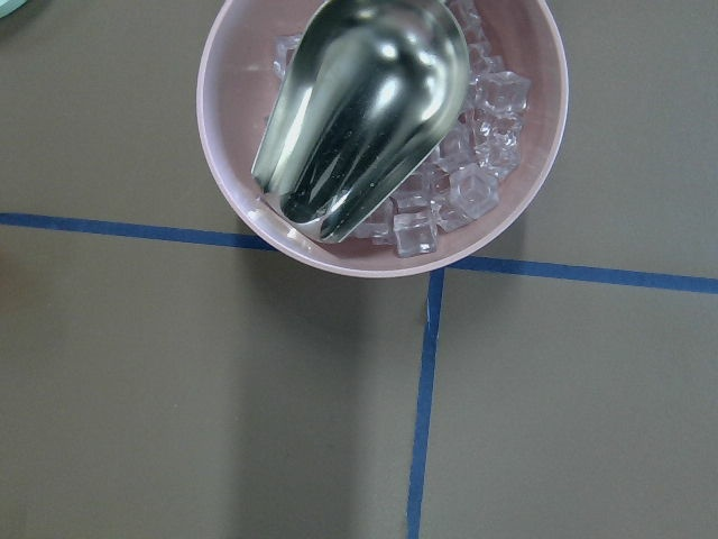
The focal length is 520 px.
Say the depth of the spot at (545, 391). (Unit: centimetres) Approximately 35.6 centimetres.
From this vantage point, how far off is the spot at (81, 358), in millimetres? About 386 millimetres from the camera.
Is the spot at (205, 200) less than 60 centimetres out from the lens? yes
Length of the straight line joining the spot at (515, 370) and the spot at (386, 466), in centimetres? 11.2 centimetres or so.
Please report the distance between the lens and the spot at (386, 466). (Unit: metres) It's 0.363 metres away.
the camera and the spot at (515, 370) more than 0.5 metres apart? no
